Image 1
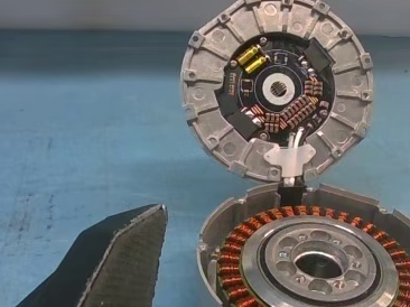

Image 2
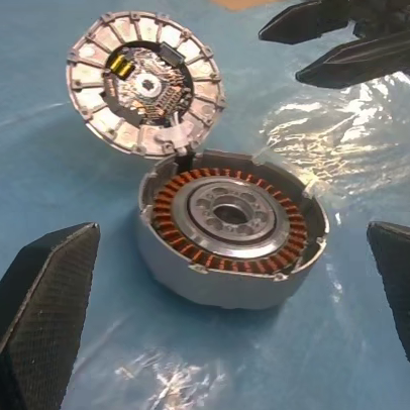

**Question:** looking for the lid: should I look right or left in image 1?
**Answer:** Right.

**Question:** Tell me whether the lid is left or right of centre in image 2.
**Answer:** Left.

